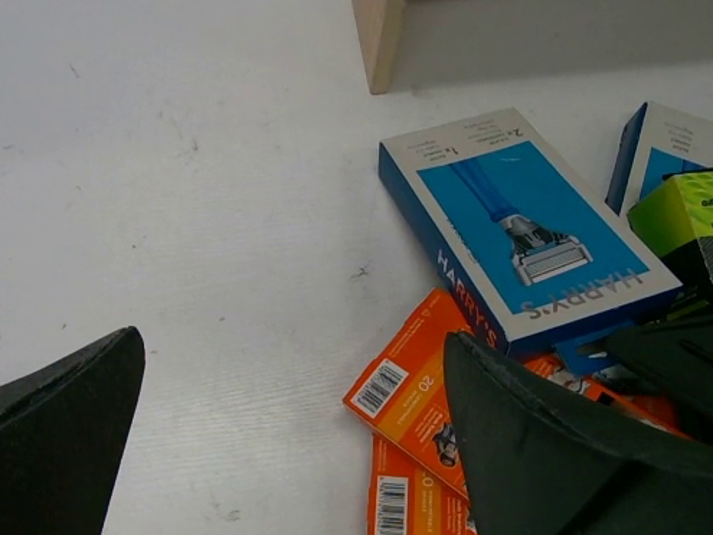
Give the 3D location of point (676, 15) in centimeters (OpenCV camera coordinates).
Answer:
(29.2, -23.1, 54.0)

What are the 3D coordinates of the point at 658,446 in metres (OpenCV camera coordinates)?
(0.041, 0.024, 0.079)

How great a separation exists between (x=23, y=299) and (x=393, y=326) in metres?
0.27

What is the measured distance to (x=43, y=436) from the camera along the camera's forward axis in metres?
0.09

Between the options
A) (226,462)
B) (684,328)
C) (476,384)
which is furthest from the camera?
(226,462)

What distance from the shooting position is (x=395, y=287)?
0.42 meters

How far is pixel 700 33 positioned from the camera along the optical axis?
534mm

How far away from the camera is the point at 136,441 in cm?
36.4

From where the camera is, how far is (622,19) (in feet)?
1.75

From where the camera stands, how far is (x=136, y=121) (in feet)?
1.49

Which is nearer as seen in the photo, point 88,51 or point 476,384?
point 476,384

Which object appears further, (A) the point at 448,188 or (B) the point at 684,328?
(A) the point at 448,188

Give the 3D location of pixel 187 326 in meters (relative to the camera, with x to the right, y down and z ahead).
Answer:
(-0.120, 0.042, 0.395)

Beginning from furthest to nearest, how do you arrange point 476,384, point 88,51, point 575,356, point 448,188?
point 88,51
point 448,188
point 575,356
point 476,384

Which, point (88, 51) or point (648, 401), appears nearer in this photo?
point (648, 401)

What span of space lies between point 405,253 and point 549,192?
10.9 centimetres

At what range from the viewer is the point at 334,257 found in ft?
1.39

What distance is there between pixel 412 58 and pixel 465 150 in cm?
13.1

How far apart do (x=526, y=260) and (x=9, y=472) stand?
1.022ft

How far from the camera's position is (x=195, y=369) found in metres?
0.39

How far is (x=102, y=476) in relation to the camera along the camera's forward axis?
0.382 ft

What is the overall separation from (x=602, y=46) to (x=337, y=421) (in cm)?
40.3

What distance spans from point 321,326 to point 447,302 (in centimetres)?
9.2
